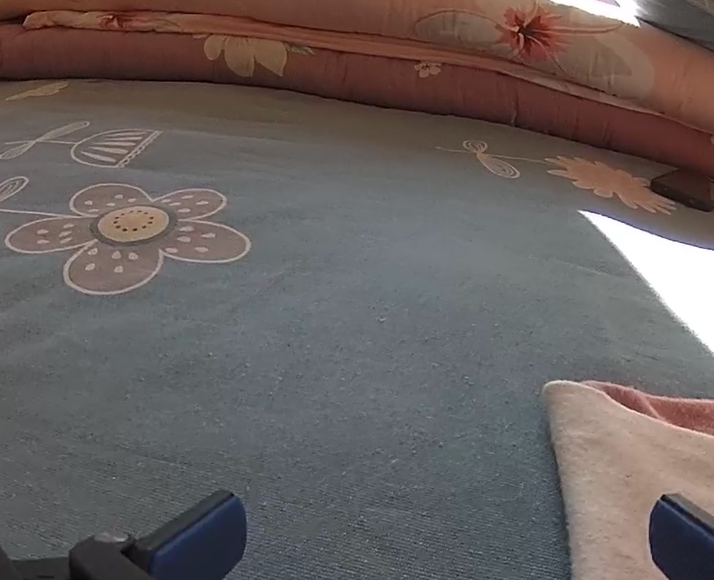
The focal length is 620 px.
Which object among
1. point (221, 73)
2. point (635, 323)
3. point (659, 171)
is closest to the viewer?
point (635, 323)

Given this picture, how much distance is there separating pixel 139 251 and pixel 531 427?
0.858ft

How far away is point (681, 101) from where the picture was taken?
701 millimetres

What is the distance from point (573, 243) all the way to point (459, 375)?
209 mm

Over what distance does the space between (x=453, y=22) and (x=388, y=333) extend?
57.9 cm

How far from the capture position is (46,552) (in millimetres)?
183

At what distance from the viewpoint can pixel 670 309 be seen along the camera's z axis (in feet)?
1.243

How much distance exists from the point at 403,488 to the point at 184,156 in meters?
0.416

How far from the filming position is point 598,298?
14.98 inches

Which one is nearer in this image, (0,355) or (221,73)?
(0,355)

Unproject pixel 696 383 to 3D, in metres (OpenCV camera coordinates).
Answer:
(0.187, 0.049, 0.306)

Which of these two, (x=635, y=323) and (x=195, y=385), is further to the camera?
(x=635, y=323)

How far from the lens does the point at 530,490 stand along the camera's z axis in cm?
22.9

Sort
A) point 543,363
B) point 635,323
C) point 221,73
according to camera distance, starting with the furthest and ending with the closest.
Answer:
1. point 221,73
2. point 635,323
3. point 543,363

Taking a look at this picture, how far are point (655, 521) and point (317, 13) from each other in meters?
0.821

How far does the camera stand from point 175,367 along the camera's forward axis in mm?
280

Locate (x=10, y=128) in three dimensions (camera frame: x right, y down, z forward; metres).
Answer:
(-0.409, -0.194, 0.631)

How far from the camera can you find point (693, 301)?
0.395 meters

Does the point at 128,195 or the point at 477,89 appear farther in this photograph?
the point at 477,89

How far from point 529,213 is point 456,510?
1.082 feet

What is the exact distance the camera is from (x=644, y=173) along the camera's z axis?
0.688 metres

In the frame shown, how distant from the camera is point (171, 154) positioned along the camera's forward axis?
0.553 metres

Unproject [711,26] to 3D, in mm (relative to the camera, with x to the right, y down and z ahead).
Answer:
(436, -354, 655)
